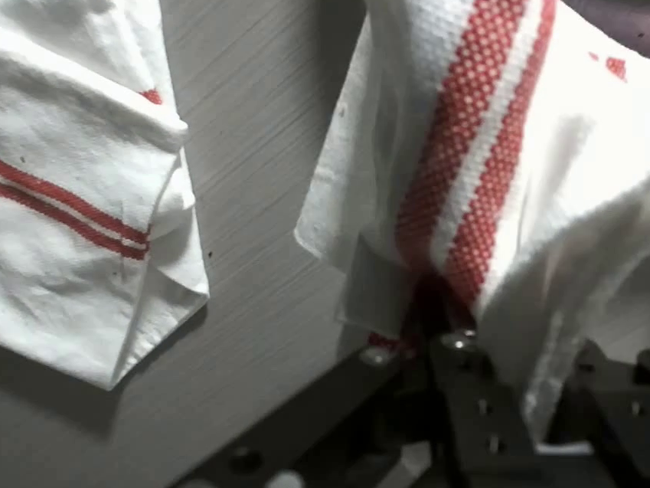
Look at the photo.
The segment joining the surface at (x=616, y=487) and the surface at (x=308, y=410) has a length of 5.3 centimeters.
The 3D distance between the surface at (x=22, y=173) and the surface at (x=516, y=204) comes to 30.3 centimeters.
Looking through the camera, the surface at (x=57, y=320) is about 37.5 centimeters away.
The camera depth at the surface at (x=516, y=204) is 11.9 centimeters.
In this image, the depth of the surface at (x=472, y=75) is roughly 11.3 centimeters.
Measured from the camera, the surface at (x=308, y=410) is 10.2 centimeters away.
From the look of it, the surface at (x=347, y=393) is 10.7 centimeters from the camera.
The distance of the surface at (x=472, y=75) from the surface at (x=347, y=393) is about 6.8 centimeters.
